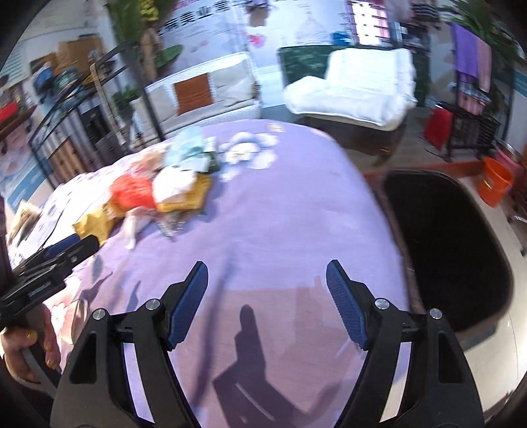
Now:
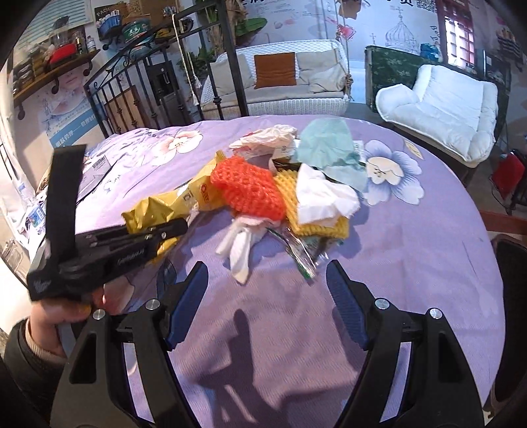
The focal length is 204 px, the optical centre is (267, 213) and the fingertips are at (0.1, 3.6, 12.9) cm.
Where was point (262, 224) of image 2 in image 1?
[139, 211]
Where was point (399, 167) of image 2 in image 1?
[255, 145]
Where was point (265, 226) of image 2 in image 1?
[145, 212]
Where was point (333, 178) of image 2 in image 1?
[185, 168]
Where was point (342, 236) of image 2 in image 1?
[195, 206]
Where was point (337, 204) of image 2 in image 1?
[180, 184]
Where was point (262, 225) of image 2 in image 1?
[142, 212]
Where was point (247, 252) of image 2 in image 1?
[133, 231]
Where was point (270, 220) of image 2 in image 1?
[145, 207]
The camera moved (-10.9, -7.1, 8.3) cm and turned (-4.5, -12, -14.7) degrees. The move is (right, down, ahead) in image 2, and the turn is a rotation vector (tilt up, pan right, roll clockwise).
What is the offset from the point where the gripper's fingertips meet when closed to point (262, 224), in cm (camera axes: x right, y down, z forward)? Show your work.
In image 1: (139, 211)
Lens distortion: too large to triangulate
Estimated depth ≈ 18.9 cm
Right of the camera = (x − centre x) × depth ÷ focal length = (262 − 267) × 18.9 ÷ 204 = -0.5 cm
Down from the camera = (y − centre y) × depth ÷ focal length = (224 − 213) × 18.9 ÷ 204 = 1.0 cm
Offset = (right, down, depth) − fingertips = (-0.5, 1.0, 18.9) − (0.1, 3.6, 12.9) = (-0.6, -2.6, 6.0) cm
Between the fingers? no
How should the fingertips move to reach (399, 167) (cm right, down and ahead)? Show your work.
In image 1: (255, 145)
Lens distortion: too large to triangulate
Estimated depth ≈ 25.0 cm
Right of the camera ≈ 19.5 cm
Down from the camera ≈ -6.9 cm
Offset = (right, down, depth) − fingertips = (19.5, -6.9, 25.0) − (0.1, 3.6, 12.9) = (19.4, -10.5, 12.1) cm
Between the fingers? no
